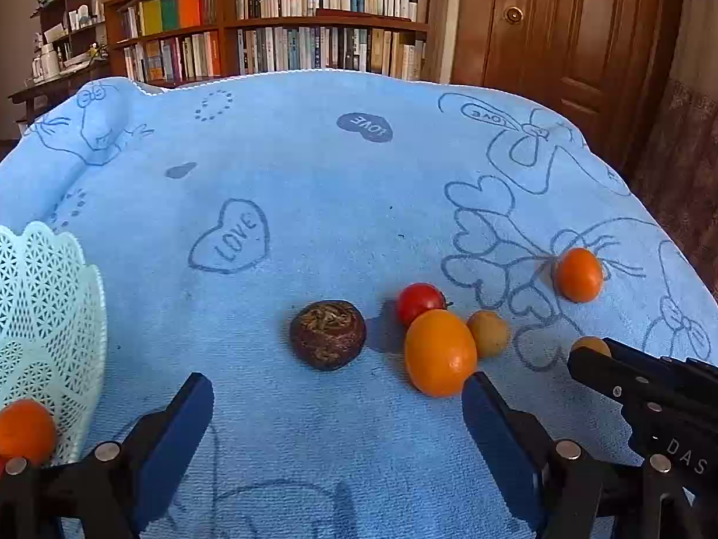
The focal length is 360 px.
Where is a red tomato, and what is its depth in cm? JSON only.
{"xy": [421, 298], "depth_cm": 19.5}
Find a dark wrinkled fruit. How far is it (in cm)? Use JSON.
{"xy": [327, 332], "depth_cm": 17.6}
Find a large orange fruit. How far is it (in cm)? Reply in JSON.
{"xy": [440, 353], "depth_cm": 16.1}
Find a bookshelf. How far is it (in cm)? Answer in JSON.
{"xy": [226, 24], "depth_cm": 110.7}
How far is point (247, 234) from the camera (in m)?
0.253
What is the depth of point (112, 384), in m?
0.165
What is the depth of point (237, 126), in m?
0.381
